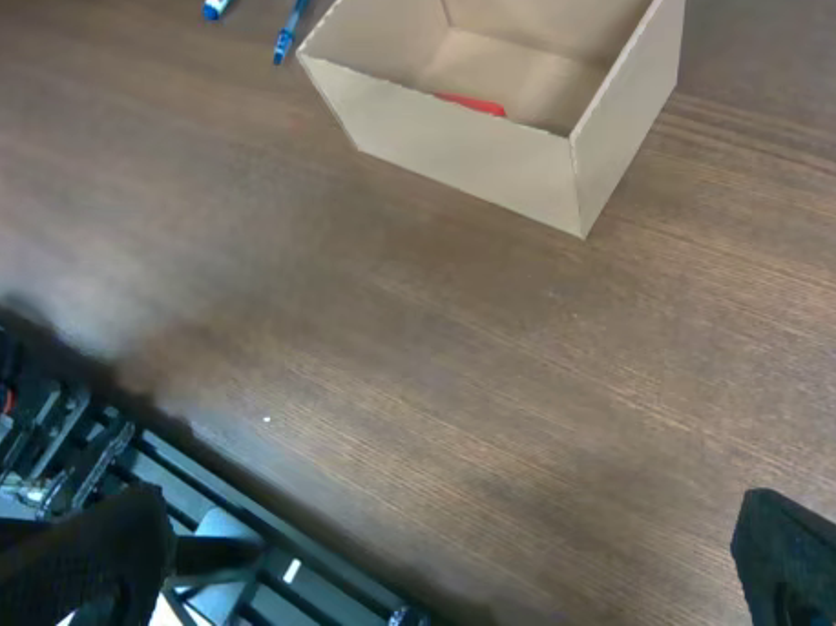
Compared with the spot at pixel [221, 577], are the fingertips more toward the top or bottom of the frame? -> Top.
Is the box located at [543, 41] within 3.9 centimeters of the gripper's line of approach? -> Nope.
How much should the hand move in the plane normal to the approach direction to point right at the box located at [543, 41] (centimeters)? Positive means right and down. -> (6.3, -6.1)
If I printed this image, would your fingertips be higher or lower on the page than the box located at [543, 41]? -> Lower.
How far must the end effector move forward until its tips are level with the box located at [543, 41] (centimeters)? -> 40.6
